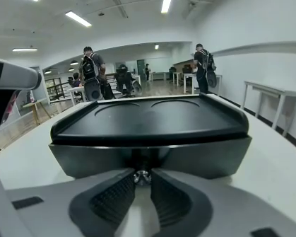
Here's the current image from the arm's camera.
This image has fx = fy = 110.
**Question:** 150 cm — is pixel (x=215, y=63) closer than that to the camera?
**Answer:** no

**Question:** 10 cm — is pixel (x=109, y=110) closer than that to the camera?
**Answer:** no

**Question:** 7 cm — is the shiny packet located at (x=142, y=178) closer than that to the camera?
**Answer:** no

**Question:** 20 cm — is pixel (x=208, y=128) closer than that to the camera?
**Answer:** yes

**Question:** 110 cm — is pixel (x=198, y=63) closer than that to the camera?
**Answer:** no

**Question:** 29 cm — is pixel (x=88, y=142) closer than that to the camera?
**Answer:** yes

